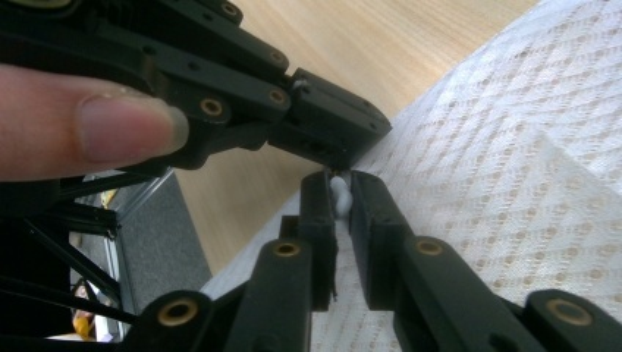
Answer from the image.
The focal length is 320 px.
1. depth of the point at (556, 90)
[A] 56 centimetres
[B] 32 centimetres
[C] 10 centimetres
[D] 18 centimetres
C
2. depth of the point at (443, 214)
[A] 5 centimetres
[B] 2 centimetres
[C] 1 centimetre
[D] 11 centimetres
D
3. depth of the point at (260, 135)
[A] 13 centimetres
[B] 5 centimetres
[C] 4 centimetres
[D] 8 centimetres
D
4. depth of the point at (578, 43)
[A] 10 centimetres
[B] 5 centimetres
A
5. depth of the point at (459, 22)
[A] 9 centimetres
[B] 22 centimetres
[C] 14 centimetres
C
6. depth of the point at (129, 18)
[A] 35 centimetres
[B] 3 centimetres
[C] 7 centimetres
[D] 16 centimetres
C
